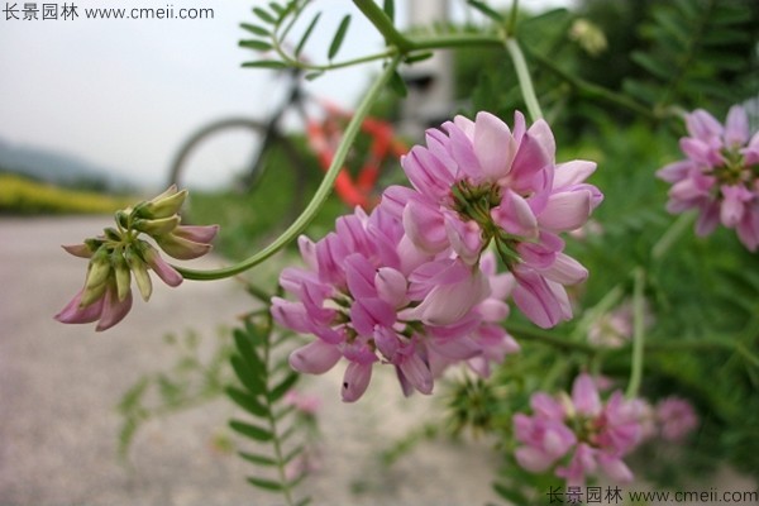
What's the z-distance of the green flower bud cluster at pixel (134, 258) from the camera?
13.4 cm

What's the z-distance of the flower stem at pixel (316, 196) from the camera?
15.0 cm

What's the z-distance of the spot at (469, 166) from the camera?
13.3 cm

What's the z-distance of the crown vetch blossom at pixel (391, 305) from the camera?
14.2 cm

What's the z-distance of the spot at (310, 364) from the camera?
15.0 cm

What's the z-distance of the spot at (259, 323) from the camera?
19.1 cm

